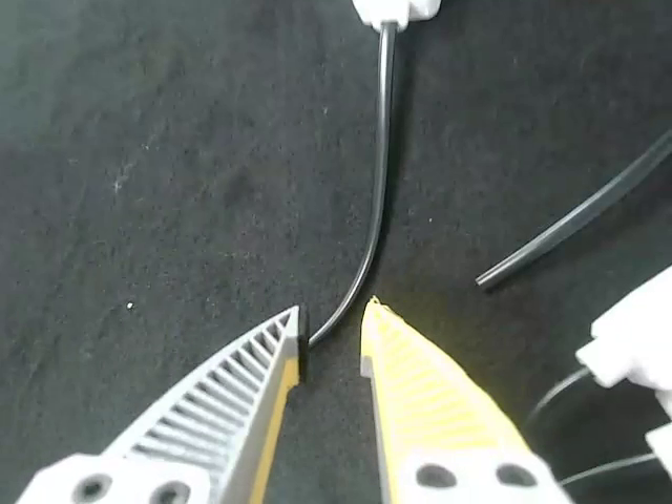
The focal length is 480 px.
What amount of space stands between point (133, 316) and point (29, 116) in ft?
0.373

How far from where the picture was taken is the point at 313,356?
15.5cm

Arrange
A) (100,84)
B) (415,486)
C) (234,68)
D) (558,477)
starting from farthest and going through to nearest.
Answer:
(100,84)
(234,68)
(558,477)
(415,486)

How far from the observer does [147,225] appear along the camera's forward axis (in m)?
0.186

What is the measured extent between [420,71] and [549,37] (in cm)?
4.0

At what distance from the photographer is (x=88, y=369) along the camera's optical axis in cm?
18.4

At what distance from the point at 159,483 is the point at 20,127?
0.690 feet

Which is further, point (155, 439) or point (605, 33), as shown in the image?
point (605, 33)

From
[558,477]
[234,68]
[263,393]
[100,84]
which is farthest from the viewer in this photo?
[100,84]

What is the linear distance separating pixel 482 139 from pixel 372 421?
0.093 metres

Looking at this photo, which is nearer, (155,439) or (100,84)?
(155,439)

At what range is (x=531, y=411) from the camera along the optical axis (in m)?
0.132

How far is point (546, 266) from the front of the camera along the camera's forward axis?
0.137 m

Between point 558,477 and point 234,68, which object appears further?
point 234,68

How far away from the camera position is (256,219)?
0.559 ft

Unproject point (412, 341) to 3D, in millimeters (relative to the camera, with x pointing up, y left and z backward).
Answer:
(-23, -21, -114)

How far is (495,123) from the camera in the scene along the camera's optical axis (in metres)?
0.149

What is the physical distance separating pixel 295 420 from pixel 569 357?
0.083 m

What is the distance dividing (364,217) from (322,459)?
0.077 m

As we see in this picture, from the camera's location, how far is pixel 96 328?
0.186m

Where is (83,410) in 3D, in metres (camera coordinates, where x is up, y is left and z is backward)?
(-0.062, 0.091, -0.182)

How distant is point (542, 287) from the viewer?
5.37 inches

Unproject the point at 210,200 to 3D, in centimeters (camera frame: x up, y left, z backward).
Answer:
(1.7, 4.3, -17.9)
